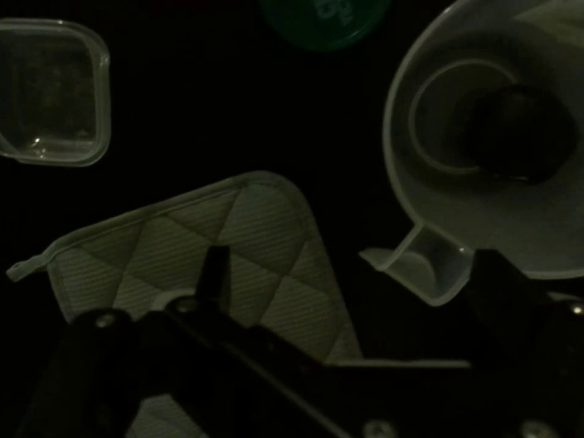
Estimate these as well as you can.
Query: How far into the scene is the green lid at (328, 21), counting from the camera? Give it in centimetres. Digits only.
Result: 28.6
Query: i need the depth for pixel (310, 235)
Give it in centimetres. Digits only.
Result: 31.4
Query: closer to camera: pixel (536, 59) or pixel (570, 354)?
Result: pixel (570, 354)
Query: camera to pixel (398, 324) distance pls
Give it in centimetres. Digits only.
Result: 33.3
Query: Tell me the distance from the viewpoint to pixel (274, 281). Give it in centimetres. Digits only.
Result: 32.3
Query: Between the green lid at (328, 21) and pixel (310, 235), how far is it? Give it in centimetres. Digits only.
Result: 14.0
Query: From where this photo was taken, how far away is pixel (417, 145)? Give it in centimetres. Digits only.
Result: 29.9
